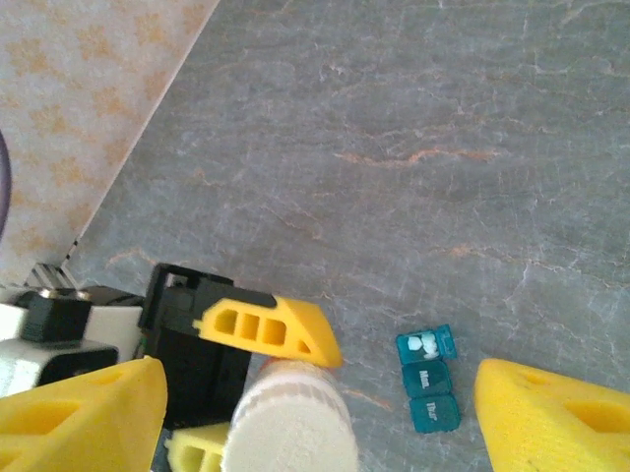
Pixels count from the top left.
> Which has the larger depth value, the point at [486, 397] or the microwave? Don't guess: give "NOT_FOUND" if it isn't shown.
NOT_FOUND
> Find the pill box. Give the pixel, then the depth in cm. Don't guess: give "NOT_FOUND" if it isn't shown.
[428, 378], 34.3cm
